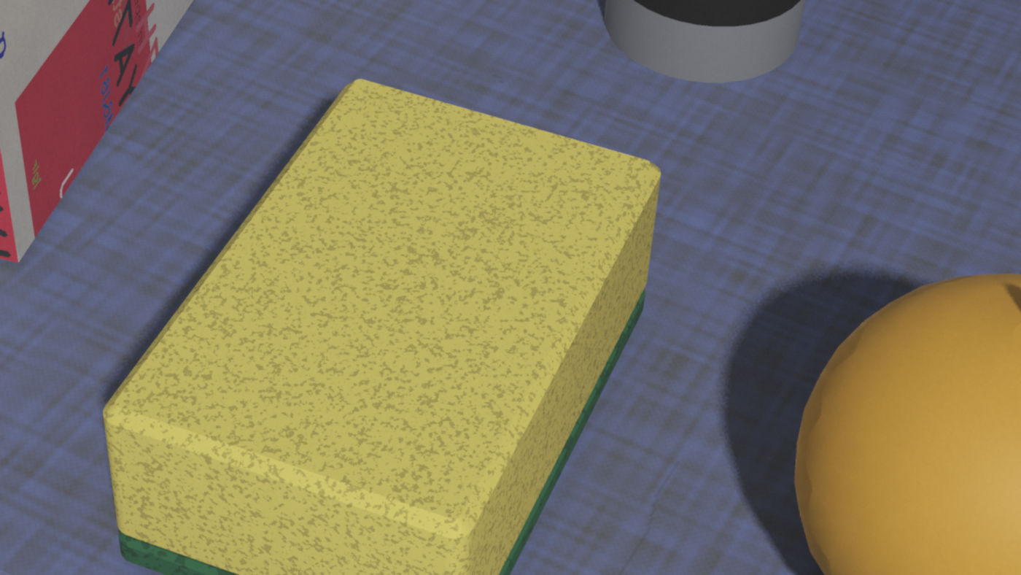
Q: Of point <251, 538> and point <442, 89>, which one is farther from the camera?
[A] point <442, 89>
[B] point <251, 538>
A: A
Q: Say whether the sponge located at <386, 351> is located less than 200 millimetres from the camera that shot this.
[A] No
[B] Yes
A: A
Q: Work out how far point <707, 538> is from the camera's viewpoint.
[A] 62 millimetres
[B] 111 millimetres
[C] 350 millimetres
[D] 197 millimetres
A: C
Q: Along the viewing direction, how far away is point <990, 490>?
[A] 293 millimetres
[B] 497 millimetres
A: A
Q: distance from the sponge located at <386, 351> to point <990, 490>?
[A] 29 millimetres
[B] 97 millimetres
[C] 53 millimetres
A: B
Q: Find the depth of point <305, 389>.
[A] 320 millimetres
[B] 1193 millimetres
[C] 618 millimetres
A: A
